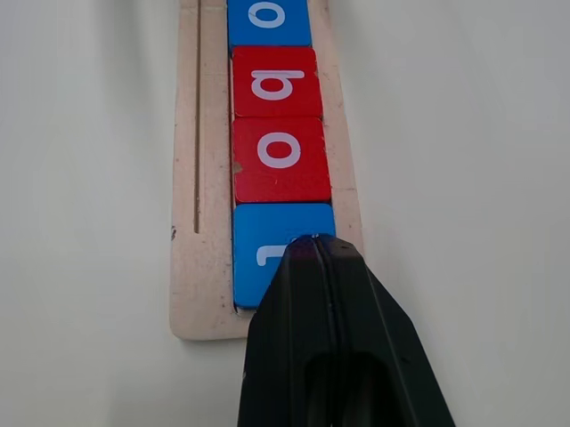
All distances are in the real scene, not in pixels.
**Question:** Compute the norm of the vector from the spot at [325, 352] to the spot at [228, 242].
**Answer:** Somewhere around 63 mm.

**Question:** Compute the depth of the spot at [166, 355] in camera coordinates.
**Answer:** Close to 108 mm.

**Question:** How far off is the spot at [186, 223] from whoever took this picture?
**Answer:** Maybe 117 mm.

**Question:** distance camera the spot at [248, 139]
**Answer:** About 121 mm from the camera.

